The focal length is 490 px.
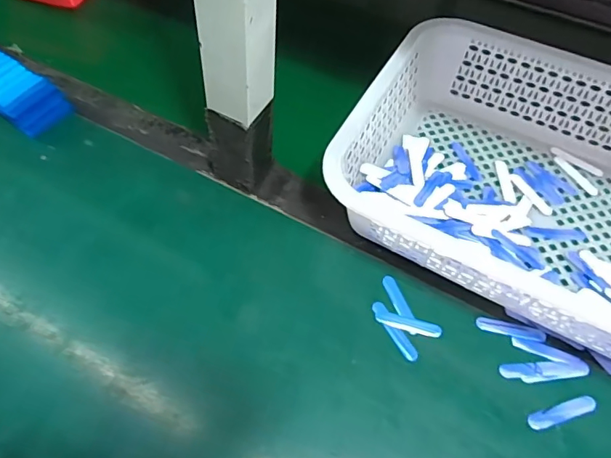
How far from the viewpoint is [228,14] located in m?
0.30

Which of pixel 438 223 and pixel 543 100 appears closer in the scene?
pixel 438 223

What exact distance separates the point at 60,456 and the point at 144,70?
0.59m

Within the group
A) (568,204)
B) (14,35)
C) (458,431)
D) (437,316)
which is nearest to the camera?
(458,431)

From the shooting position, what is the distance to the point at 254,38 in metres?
0.32

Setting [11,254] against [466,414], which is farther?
[11,254]

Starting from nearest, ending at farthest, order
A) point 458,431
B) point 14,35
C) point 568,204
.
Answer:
point 458,431 < point 568,204 < point 14,35

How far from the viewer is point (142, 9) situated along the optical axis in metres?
0.70

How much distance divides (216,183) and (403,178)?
17.6 centimetres

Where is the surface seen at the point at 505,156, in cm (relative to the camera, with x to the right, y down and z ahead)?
(19.9, -7.4, 50.2)

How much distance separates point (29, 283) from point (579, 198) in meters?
0.50

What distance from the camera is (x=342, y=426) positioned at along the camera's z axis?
1.175 ft

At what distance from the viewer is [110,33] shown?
2.273ft

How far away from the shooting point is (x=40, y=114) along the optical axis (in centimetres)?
47.1

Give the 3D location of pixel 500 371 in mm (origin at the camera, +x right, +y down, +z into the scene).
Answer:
(145, 106, 386)

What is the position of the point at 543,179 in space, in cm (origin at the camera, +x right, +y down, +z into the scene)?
(22.8, -4.9, 48.6)

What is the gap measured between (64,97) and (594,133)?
1.753 ft

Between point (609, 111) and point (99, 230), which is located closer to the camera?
point (99, 230)

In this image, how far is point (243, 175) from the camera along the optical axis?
0.42 meters

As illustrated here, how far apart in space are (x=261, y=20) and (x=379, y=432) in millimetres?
297

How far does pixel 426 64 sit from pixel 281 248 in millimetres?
245

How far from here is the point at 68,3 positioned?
1.943 ft

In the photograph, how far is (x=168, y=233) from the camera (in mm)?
428
